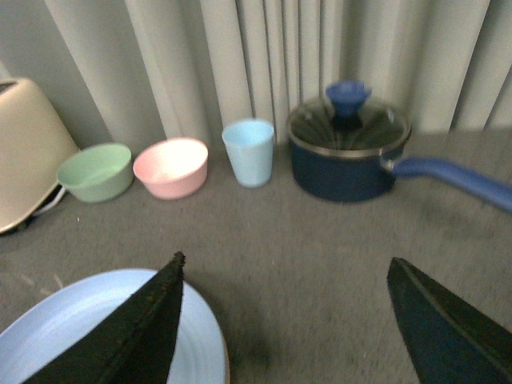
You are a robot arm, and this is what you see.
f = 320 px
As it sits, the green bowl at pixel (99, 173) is 45 millimeters tall.
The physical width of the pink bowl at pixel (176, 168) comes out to 114 millimeters.
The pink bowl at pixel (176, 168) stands 44 millimeters high.
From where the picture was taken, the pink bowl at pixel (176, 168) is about 537 millimeters away.
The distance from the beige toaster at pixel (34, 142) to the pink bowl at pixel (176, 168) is 214 millimeters.
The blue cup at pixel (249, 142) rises 80 millimeters from the table.
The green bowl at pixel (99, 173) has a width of 109 millimeters.
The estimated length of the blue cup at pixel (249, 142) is 106 millimeters.
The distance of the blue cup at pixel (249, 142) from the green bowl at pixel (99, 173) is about 267 millimeters.
